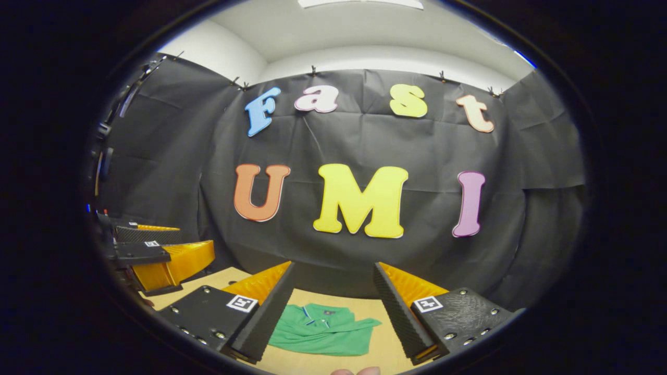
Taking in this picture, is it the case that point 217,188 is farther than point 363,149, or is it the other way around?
point 217,188

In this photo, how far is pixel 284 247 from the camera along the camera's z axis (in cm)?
65.7

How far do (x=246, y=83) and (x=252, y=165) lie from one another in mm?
918

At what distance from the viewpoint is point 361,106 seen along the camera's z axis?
72.1 cm

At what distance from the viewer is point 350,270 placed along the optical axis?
599 mm

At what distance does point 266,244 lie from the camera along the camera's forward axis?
2.204 feet

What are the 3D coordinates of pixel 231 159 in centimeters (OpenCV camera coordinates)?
(-57.7, -20.4, 78.4)

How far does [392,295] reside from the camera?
0.09 meters

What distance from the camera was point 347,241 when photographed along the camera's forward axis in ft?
2.03

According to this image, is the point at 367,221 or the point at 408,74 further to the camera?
the point at 408,74

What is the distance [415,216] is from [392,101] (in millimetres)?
650

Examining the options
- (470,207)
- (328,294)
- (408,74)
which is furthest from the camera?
(408,74)

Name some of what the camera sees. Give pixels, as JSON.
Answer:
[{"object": "shirt", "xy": [323, 335]}]

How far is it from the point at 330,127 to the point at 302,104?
251 millimetres

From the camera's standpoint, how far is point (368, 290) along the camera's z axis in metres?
0.58

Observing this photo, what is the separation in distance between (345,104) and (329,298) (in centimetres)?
104.1

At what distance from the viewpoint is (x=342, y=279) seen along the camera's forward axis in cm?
60.1

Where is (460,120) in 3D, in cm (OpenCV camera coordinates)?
(65.7, -42.1, 59.9)
